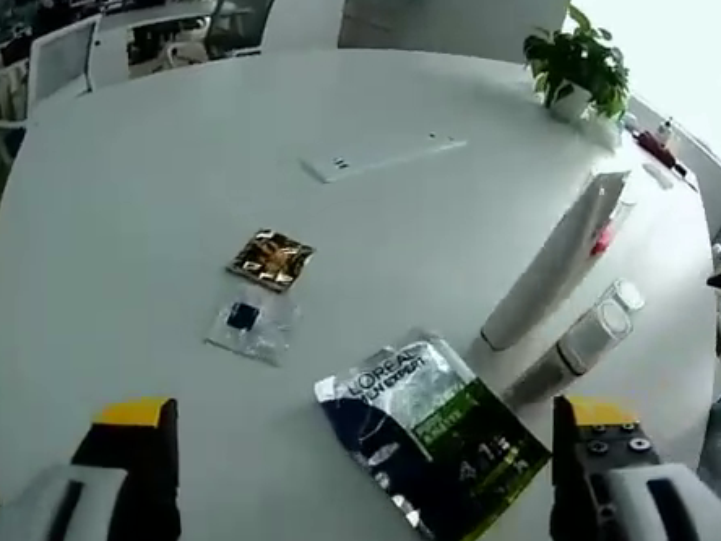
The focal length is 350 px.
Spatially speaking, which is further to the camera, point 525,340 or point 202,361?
point 525,340

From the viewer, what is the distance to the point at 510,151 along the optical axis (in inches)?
22.04

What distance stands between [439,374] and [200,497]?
19.5cm

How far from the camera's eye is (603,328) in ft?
0.514

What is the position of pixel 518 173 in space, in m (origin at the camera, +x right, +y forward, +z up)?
(0.262, 0.507, 0.158)

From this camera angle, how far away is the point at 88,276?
0.827 ft

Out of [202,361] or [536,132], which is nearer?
[202,361]

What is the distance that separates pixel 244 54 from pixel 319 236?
5.143ft

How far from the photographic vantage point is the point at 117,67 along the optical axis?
1.324 meters

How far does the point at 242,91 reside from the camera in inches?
22.01

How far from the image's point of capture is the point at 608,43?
27.59 inches

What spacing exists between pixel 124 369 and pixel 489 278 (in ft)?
1.123

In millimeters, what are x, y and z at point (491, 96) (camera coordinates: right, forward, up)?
(359, 804, 472)

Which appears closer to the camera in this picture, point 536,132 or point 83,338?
point 83,338

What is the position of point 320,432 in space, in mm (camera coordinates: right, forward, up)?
(-27, 212, -110)

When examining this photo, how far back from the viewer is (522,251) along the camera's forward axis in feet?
1.217

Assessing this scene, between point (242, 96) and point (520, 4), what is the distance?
243.8cm

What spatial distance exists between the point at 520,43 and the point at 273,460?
2.762 metres

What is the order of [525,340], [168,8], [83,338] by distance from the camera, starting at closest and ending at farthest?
[83,338] → [525,340] → [168,8]

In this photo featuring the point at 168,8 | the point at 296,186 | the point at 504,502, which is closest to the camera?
the point at 504,502

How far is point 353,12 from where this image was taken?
2.830 metres

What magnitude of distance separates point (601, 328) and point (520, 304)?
58 mm

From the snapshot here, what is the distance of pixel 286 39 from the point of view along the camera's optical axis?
221.3 centimetres
